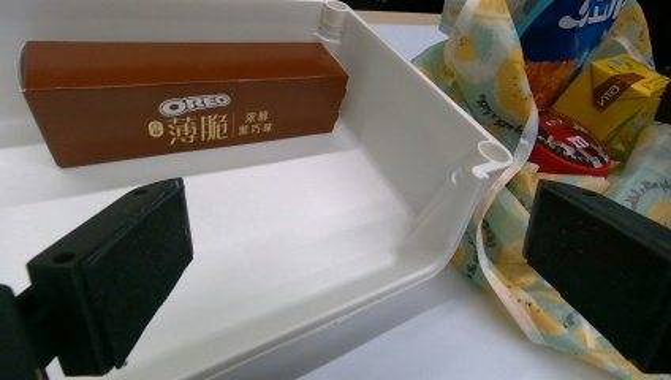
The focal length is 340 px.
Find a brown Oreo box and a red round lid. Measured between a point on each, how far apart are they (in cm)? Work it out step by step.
Brown Oreo box: pixel (128, 98), depth: about 18.8 cm
Red round lid: pixel (568, 152), depth: about 20.5 cm
Offset across the image: about 25.6 cm
Depth offset = 20.5 - 18.8 = 1.7 cm
Distance = sqrt(offset across the image^2 + depth offset^2) = sqrt(25.6^2 + 1.7^2) = 25.7 cm
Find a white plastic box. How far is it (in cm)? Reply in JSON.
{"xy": [329, 214], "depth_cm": 22.6}
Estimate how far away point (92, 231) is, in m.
0.065
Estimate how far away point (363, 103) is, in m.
0.269
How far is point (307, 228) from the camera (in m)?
0.215
